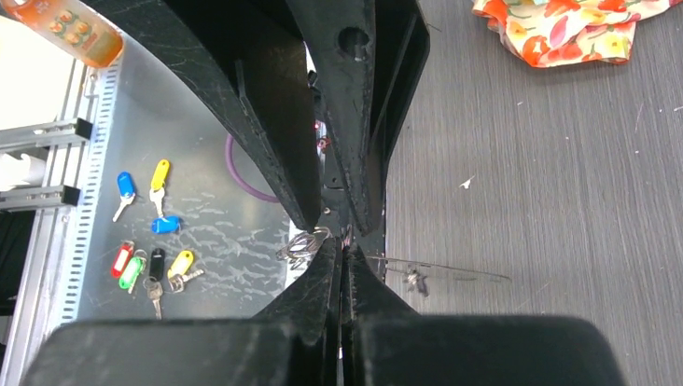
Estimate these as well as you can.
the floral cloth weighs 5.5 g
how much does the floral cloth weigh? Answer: the floral cloth weighs 5.5 g.
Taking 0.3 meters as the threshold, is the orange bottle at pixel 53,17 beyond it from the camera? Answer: Yes.
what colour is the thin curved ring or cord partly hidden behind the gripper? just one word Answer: purple
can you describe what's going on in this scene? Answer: a black gripper is reaching down over a work area, with a small tangle of thin wire near its fingertips. several keys with coloured tags are scattered on a grey surface to the left, with a bottle near the top left corner. on the right there's a dark, streaky surface with a bright floral cloth at the top.
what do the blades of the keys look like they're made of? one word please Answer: metal
